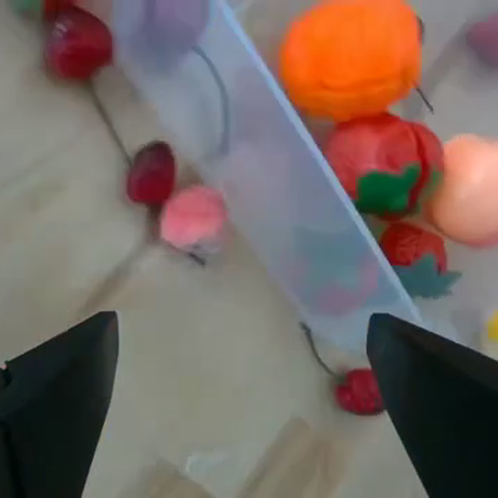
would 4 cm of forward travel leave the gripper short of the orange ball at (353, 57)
Yep.
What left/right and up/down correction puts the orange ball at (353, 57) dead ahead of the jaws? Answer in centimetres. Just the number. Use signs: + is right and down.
4.2, -6.7
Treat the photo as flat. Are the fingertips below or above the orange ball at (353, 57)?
Below.
